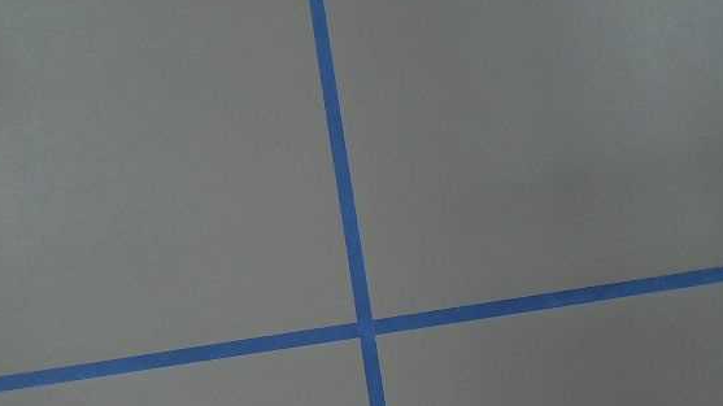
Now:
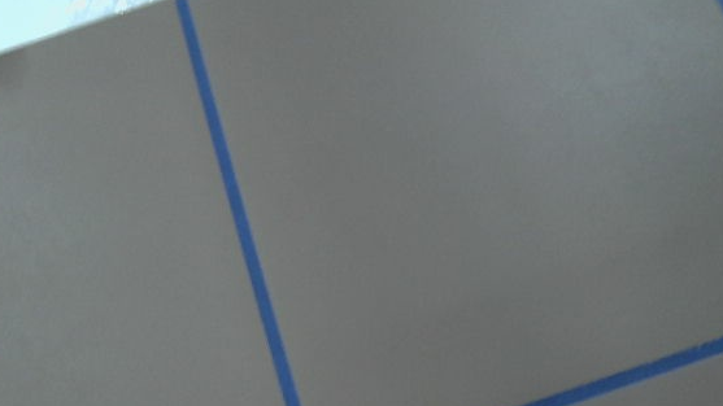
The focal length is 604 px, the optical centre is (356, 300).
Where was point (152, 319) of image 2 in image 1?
[221, 136]
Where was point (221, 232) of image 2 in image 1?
[304, 55]
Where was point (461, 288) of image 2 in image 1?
[549, 157]
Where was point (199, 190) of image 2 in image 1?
[287, 4]
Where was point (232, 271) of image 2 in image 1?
[311, 99]
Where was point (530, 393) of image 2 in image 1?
[599, 276]
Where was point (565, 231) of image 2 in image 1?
[671, 115]
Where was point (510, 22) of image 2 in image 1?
out of view
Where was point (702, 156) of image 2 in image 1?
out of view
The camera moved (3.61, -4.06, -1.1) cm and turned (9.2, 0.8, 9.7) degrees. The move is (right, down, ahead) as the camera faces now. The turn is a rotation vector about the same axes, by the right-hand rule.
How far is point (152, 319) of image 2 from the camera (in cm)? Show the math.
In image 1: (221, 136)
Lens distortion: small
With the camera's turn undone = (221, 136) rotated by (-9.2, -0.8, -9.7) degrees = (199, 261)
Shift in y = 261 - 319 = -58 px
Pixels from centre = 261 - 300 = -39 px
Depth = (focal length * move down - pixels from centre * move ahead) / shift = (604 * (-4.06) - (-39) * (-1.1)) / (-58) = (-2452.24 - 42.9) / (-58) = -2495.14 / (-58) = 43.0 cm
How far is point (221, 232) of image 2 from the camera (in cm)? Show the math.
In image 1: (304, 55)
Lens distortion: small
With the camera's turn undone = (304, 55) rotated by (-9.2, -0.8, -9.7) degrees = (268, 173)
Shift in y = 173 - 232 = -59 px
Pixels from centre = 173 - 300 = -127 px
Depth = (focal length * move down - pixels from centre * move ahead) / shift = (604 * (-4.06) - (-127) * (-1.1)) / (-59) = (-2452.24 - 139.7) / (-59) = -2591.94 / (-59) = 43.9 cm
